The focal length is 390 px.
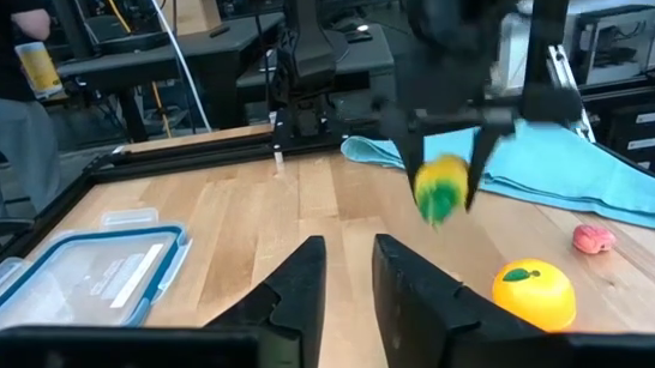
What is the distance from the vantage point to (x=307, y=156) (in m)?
0.609

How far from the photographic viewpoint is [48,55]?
69.29 inches

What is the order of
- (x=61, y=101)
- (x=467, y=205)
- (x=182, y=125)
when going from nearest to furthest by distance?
(x=467, y=205) < (x=61, y=101) < (x=182, y=125)

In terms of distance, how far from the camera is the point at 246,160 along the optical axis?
621mm

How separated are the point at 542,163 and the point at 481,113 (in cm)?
23.1

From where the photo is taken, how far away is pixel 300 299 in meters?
0.068

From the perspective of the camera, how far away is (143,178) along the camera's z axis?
2.010 ft

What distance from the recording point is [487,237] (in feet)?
1.254

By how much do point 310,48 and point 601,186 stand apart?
1.265 ft

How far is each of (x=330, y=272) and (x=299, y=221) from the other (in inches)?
3.96

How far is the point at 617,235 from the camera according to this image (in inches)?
14.31

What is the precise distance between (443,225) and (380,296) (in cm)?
33.4

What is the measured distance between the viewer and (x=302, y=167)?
1.892 ft

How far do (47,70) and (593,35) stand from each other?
3570mm

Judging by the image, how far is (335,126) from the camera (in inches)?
24.84

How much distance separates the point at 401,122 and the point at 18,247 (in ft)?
1.520

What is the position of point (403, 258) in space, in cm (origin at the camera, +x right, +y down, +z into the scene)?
(1.7, 1.7, 8.9)

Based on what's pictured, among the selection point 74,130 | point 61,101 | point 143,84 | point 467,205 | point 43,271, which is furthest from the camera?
point 74,130

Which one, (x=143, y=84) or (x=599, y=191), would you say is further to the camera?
(x=143, y=84)

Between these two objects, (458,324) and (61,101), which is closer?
(458,324)

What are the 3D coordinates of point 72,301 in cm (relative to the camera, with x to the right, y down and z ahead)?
(-24.6, 11.4, 36.4)

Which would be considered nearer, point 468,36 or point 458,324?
point 458,324

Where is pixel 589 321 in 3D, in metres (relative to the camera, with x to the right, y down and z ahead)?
(0.190, 0.100, 0.285)
